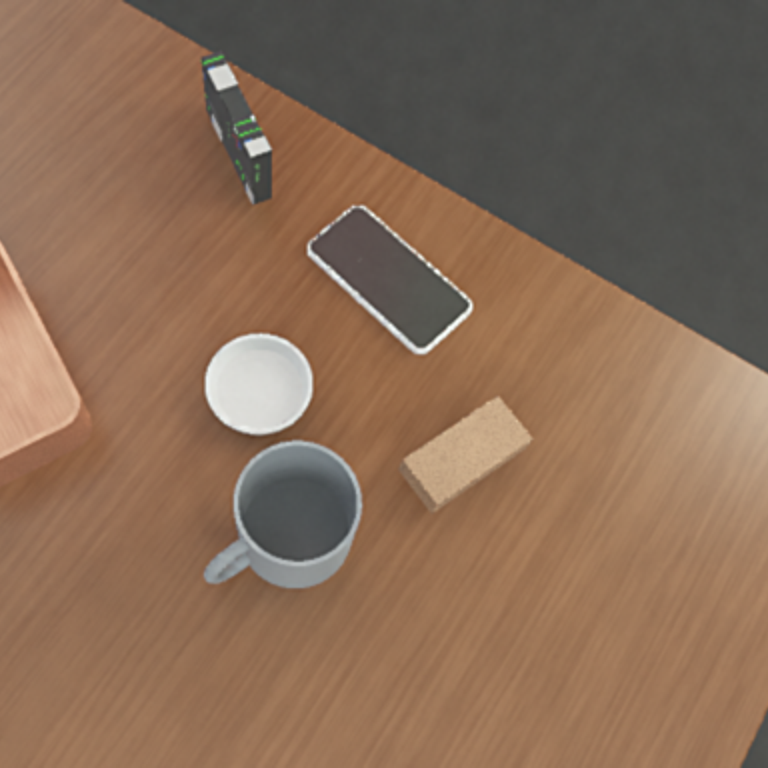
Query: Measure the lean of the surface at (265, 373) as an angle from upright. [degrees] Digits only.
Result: 90
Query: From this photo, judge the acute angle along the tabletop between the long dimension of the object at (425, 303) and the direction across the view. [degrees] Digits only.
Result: 44
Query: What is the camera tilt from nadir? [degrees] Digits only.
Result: 23
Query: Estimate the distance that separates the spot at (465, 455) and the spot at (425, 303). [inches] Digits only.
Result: 5.9
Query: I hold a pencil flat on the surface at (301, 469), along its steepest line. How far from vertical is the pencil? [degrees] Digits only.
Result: 1
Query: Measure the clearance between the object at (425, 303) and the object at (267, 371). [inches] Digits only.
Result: 3.1
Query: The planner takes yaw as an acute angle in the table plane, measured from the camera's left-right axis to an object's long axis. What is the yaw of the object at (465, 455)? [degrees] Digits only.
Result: 36
